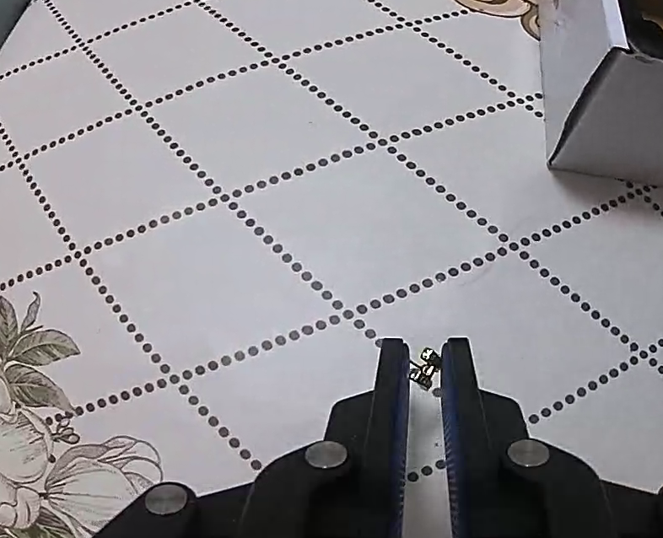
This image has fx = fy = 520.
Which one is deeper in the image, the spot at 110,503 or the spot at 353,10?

Between the spot at 353,10 and the spot at 110,503, the one lying at greater depth is the spot at 353,10.

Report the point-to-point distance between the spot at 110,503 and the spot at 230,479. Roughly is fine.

Going straight from the spot at 110,503 to the spot at 230,479 covers 5 cm.

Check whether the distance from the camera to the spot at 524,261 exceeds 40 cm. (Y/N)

N

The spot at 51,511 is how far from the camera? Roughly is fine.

The camera is separated from the spot at 51,511 by 15 cm.

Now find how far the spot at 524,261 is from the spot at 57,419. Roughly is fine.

The real-world distance between the spot at 57,419 and the spot at 524,261 is approximately 18 cm.

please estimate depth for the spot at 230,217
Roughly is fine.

Relative to the camera, the spot at 230,217 sits at a depth of 18 cm.

